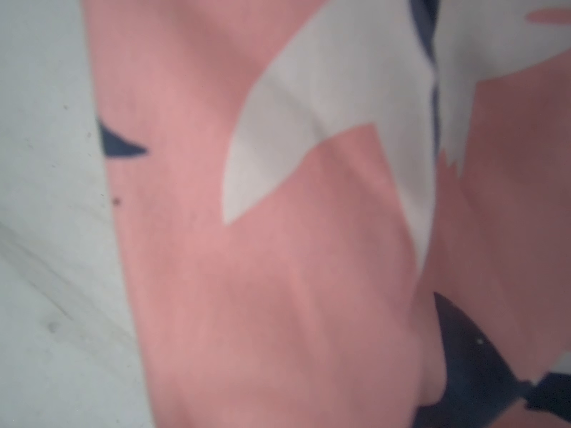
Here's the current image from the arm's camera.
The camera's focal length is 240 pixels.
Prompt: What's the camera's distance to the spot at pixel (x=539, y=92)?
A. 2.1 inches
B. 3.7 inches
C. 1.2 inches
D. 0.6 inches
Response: B.

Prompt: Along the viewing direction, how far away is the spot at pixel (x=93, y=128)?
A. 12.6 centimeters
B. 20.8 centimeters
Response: A.

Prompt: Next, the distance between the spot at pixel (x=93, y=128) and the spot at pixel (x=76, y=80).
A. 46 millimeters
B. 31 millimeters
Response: B.

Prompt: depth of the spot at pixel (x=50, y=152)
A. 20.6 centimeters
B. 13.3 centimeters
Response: B.

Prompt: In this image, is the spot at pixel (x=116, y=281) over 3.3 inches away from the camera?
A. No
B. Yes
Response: B.

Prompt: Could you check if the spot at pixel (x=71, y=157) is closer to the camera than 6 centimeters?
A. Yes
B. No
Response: B.

